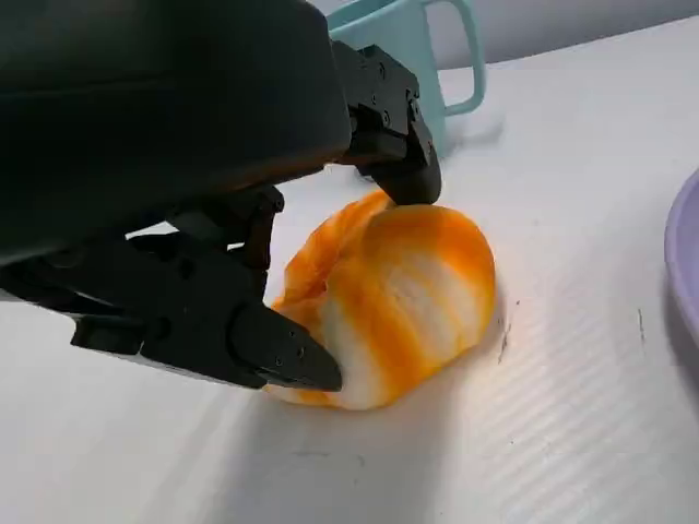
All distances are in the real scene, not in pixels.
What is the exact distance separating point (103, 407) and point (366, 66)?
20.3 cm

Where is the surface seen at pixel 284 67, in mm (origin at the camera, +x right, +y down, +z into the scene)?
(-12, -34, 74)

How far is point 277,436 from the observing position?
6.40 inches

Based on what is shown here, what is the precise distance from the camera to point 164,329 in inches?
3.38

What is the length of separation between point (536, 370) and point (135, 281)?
0.13 meters

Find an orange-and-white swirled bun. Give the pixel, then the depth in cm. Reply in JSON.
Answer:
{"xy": [388, 300], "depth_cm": 13.5}

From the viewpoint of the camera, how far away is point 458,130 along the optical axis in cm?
31.5

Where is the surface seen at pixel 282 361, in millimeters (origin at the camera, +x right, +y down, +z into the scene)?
(-19, 25, 110)

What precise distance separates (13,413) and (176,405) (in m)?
0.12

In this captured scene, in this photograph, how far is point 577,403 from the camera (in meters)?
0.13

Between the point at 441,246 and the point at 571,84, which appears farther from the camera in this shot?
the point at 571,84

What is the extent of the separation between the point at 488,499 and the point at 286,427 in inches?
3.06

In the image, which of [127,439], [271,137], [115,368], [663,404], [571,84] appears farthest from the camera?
[571,84]

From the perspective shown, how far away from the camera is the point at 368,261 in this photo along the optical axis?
0.451ft

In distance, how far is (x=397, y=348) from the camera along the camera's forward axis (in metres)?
0.14

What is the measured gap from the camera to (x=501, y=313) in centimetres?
17.2

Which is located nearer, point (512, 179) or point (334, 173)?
point (512, 179)

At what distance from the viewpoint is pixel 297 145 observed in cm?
7.6
